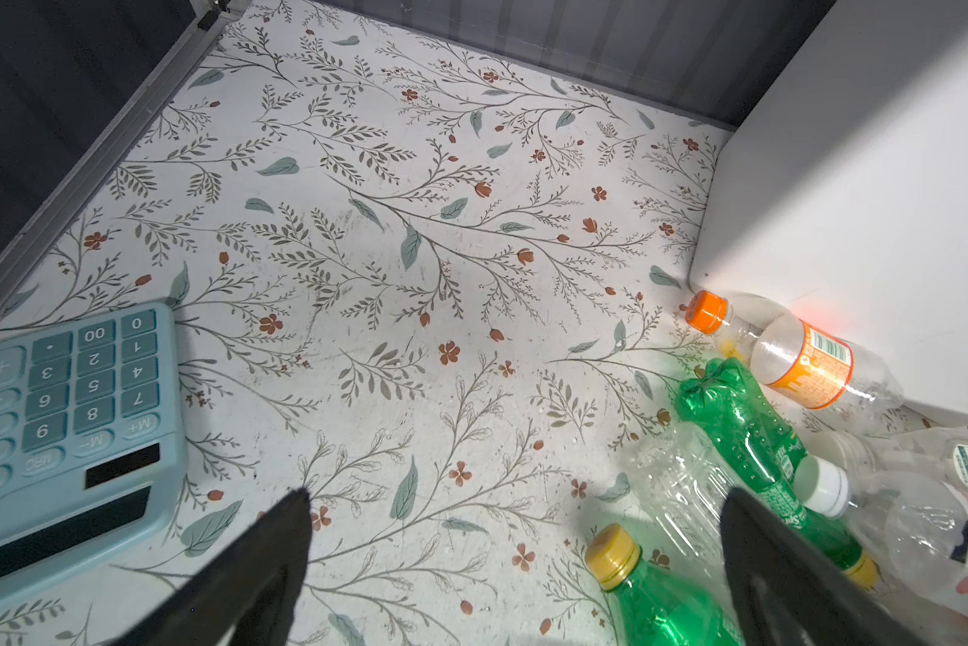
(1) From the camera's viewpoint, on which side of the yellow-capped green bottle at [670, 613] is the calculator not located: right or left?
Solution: right
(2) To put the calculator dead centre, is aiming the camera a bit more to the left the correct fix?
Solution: yes
